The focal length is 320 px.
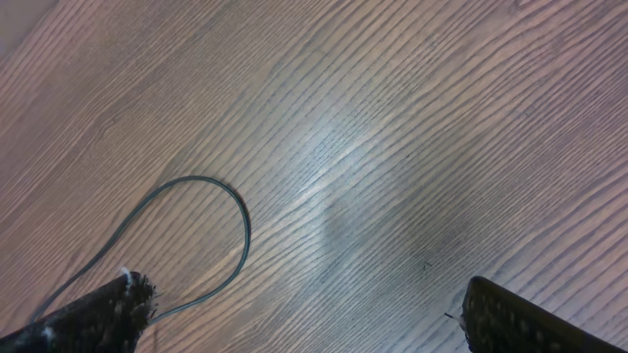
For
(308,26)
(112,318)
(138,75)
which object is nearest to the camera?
(112,318)

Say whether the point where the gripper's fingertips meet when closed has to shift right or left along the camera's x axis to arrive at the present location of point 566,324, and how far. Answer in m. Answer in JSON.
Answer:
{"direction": "right", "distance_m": 0.054}

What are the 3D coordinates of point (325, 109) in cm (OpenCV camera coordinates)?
(1.4, -6.6, 31.7)

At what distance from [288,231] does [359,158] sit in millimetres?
101

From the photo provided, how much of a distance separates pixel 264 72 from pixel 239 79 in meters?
0.028

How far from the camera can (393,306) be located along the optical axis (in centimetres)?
29.8

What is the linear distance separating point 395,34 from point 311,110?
109mm

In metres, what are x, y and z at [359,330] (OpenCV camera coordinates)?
(0.046, 0.149, 0.303)

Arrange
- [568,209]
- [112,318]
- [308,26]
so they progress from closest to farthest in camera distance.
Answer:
[112,318]
[568,209]
[308,26]

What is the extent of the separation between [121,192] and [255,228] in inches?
6.44

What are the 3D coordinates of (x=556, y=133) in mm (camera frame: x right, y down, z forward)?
(217, -37, 279)

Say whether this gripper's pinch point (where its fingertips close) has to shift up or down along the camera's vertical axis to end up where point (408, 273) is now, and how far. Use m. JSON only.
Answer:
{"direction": "down", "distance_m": 0.057}

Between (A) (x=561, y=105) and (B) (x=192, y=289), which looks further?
(B) (x=192, y=289)

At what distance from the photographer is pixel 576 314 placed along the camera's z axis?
0.887 feet

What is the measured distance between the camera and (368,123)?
0.309 meters

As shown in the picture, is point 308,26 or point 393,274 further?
point 308,26

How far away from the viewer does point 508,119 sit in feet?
0.940

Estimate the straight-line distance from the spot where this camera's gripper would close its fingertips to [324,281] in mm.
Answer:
227

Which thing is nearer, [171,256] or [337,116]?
[337,116]

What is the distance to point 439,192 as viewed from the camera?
29.5 cm

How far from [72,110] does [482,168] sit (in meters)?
0.452

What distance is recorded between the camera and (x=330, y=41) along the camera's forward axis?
320 mm

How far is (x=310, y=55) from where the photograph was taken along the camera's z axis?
32.3 centimetres

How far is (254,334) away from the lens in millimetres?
321

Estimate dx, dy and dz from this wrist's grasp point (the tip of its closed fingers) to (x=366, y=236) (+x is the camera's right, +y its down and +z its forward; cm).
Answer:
(5.3, 2.4, 21.0)

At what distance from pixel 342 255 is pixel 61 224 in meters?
0.329

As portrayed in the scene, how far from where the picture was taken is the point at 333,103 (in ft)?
1.038
